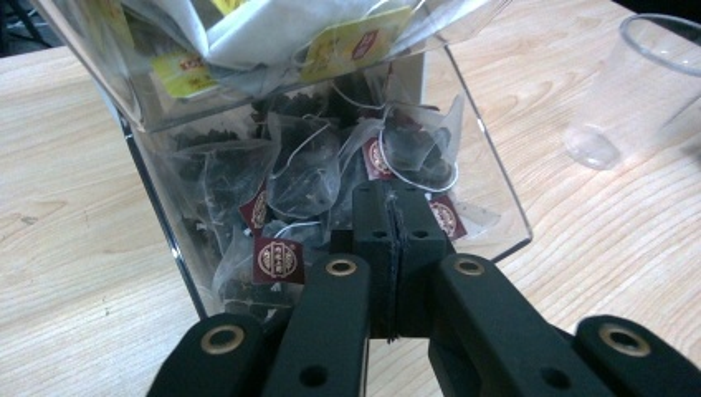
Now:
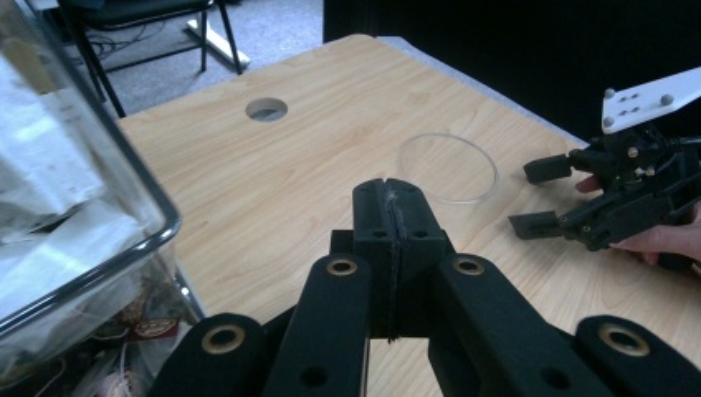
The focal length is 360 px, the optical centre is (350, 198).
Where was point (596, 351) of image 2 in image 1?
on the gripper
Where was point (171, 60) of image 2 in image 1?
out of view
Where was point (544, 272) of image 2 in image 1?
out of view
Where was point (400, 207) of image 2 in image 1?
on the gripper
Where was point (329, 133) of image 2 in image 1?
[492, 40]
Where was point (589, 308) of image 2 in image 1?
out of view
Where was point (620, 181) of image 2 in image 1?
out of view
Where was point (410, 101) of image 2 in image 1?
[579, 24]
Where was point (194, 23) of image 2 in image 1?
out of view
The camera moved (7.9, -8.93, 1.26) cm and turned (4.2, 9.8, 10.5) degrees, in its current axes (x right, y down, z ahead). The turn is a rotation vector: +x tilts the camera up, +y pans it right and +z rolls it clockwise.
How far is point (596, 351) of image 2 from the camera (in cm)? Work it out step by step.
Match in image 1: it moves with the camera, so can't triangulate
Depth by eye ≈ 5.3 cm
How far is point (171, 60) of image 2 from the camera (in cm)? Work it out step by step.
Match in image 1: out of view, so can't triangulate
Depth by eye ≈ 162.8 cm
